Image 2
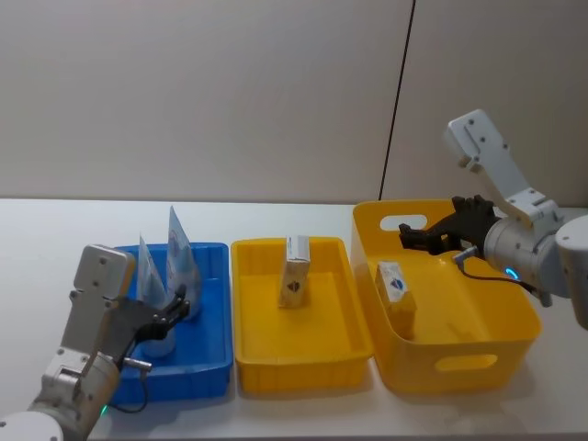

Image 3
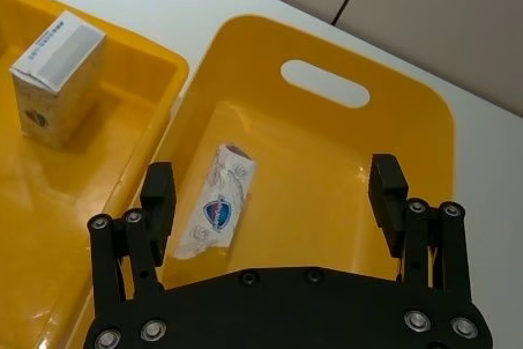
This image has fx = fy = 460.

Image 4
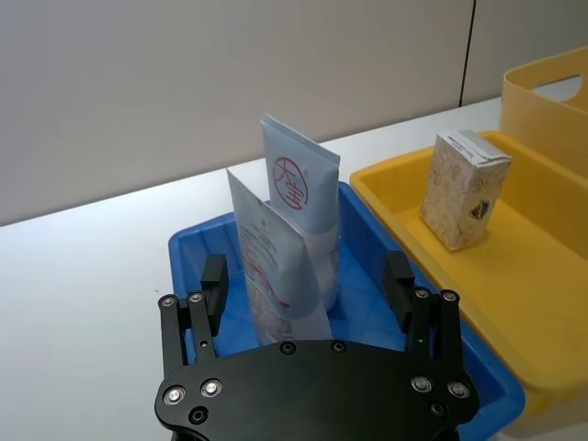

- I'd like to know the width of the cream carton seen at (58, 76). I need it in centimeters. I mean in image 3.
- 5.1 cm
